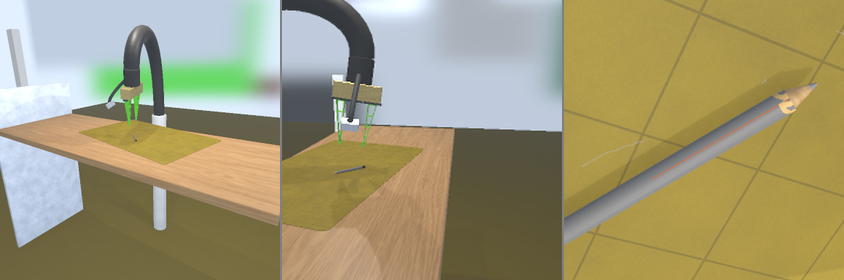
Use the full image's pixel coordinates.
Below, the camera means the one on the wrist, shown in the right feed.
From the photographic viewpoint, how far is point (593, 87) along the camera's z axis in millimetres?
156

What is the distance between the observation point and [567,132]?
16.1 cm

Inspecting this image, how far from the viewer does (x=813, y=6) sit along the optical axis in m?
0.155

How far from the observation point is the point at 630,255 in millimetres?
190

